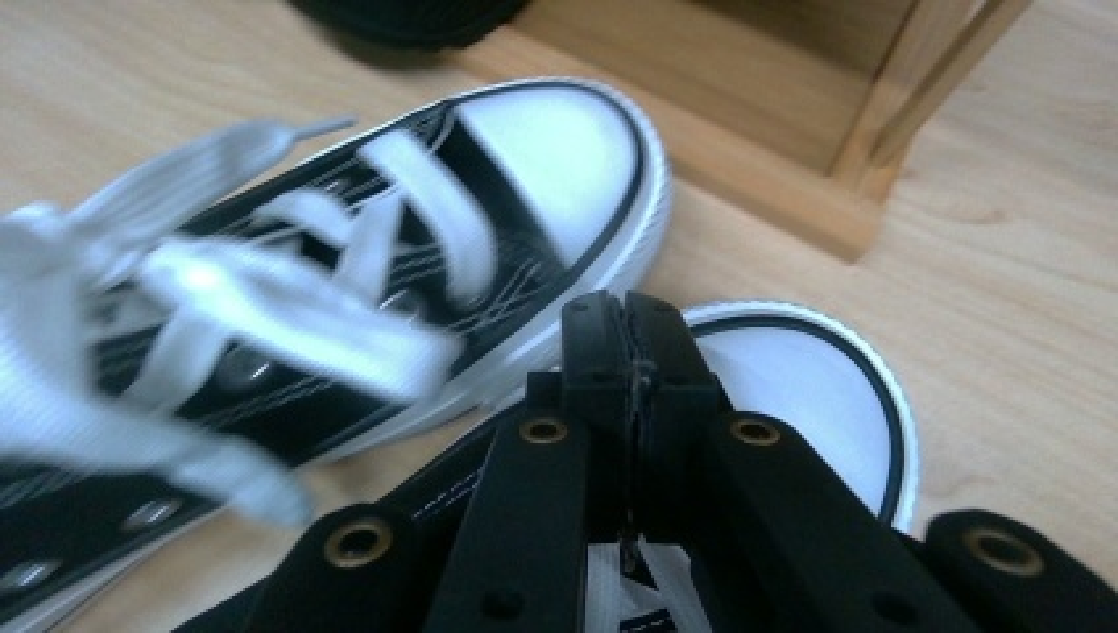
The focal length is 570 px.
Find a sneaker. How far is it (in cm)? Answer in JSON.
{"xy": [296, 323], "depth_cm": 9.5}
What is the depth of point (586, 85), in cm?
16.1
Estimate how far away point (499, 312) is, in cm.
13.6
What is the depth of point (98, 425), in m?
0.081
